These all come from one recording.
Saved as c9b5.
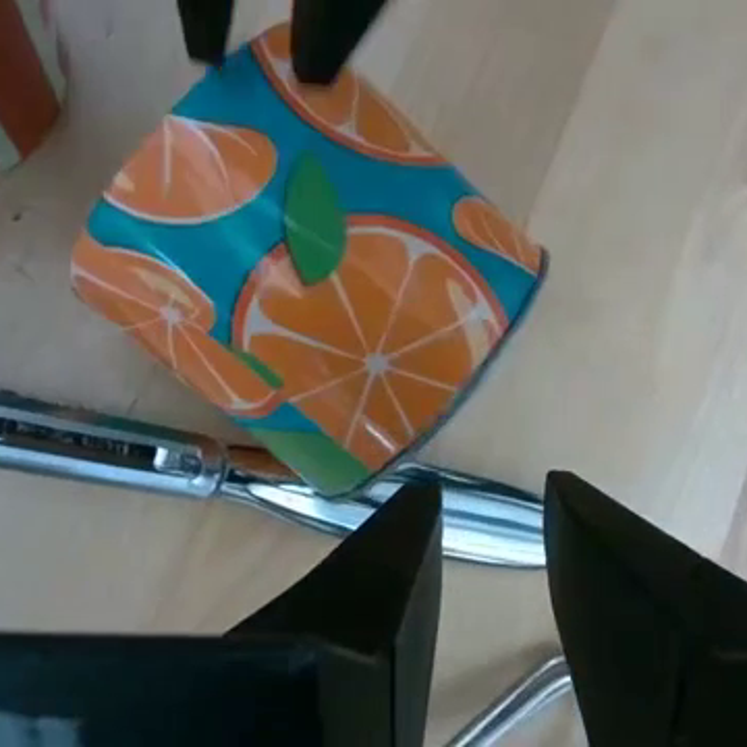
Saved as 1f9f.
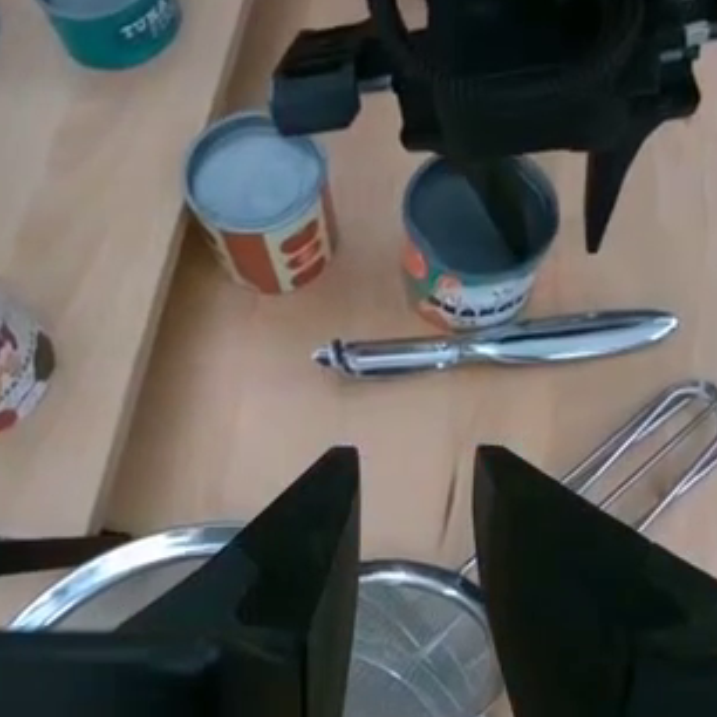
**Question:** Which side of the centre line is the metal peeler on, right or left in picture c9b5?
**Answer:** Left

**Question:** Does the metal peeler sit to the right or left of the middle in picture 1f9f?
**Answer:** Right

